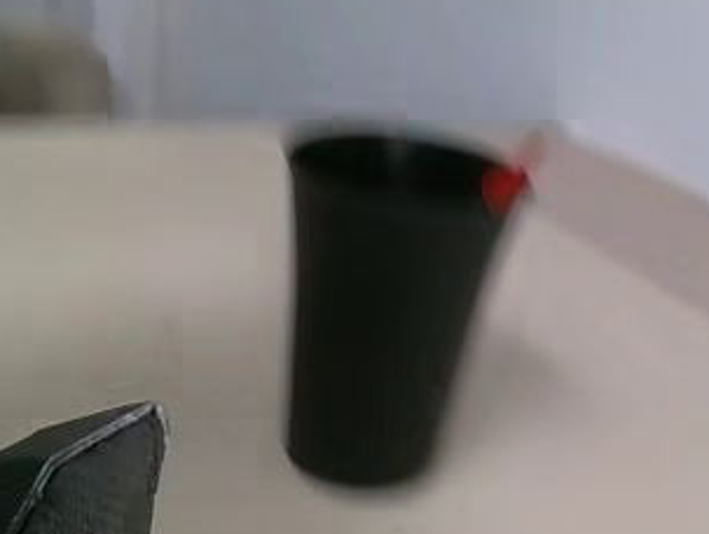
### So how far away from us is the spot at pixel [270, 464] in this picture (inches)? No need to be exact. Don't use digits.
Thirteen inches.

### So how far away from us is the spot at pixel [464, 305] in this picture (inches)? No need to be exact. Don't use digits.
Twelve inches.

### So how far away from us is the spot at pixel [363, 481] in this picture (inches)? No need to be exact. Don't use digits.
Thirteen inches.

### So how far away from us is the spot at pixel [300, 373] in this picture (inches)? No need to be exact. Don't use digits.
Twelve inches.

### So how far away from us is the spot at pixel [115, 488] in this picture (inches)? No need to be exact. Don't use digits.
Three inches.

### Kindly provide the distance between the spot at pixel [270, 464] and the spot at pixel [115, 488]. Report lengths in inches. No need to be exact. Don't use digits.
Ten inches.

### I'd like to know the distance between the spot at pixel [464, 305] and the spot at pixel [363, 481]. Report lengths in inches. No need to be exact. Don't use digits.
Three inches.

